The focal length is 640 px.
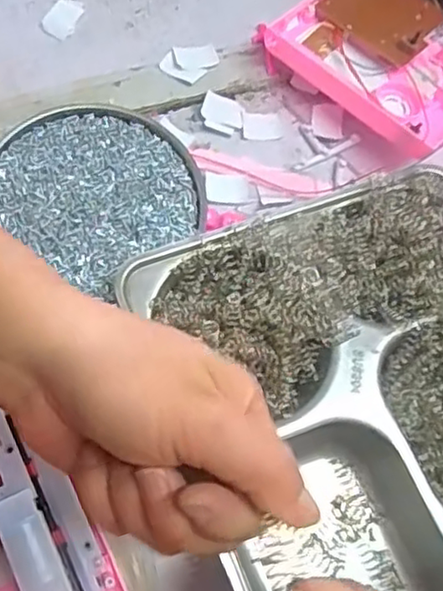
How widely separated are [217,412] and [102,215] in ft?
0.646

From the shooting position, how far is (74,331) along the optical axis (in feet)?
0.714

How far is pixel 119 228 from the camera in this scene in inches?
15.01

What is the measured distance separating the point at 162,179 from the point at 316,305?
0.122 meters

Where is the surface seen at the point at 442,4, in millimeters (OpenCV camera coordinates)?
(152, -206, 477)

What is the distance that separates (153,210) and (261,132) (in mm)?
104

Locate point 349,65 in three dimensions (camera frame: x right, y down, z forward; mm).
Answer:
(82, -153, 440)

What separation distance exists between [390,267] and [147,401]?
0.205 m

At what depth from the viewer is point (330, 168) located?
0.436 m

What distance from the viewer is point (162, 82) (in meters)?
0.432

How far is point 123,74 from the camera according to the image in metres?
0.428

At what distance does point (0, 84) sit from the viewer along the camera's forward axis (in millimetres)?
408

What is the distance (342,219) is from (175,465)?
0.681ft

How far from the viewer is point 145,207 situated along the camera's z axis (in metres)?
0.386

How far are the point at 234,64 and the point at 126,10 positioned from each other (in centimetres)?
8.8

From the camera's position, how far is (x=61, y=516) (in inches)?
11.50

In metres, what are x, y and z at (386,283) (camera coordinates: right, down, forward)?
(0.087, -0.007, 0.372)

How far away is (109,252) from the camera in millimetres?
379
